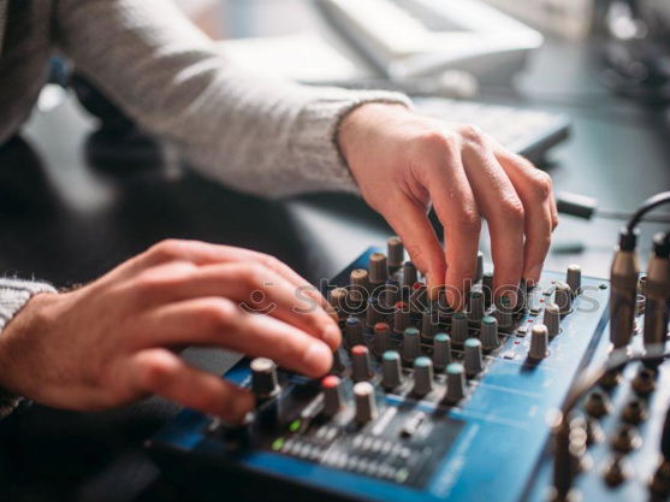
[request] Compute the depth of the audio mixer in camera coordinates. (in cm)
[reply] 48.3 centimetres
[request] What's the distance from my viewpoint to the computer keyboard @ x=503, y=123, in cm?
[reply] 83.8 centimetres
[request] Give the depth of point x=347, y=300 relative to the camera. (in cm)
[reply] 58.1 centimetres
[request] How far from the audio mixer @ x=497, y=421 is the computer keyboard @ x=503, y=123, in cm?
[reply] 40.6 centimetres
